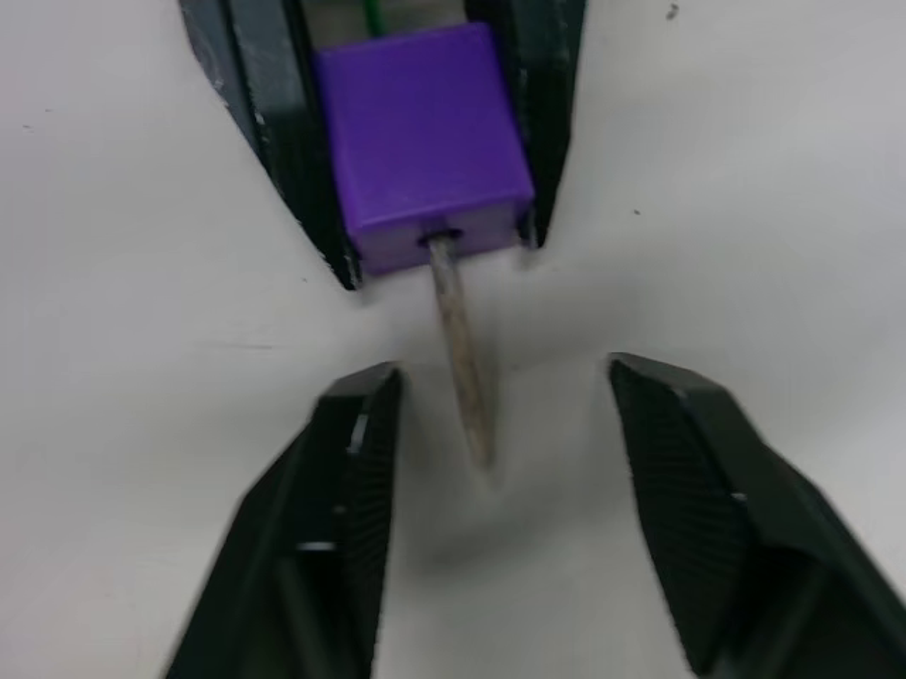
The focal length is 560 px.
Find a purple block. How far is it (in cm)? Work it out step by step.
Location: (429, 161)
Endpoints: (402, 35), (444, 229)
Span in the image = √((444 - 402)² + (229 - 35)²) = 198 px
True span ≈ 2.9 cm
Depth = focal length · true span / span in the image = 560 · 2.9 / 198 = 8.2 cm
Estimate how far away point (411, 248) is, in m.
0.093
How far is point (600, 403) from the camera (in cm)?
10.4
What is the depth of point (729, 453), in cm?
6.5
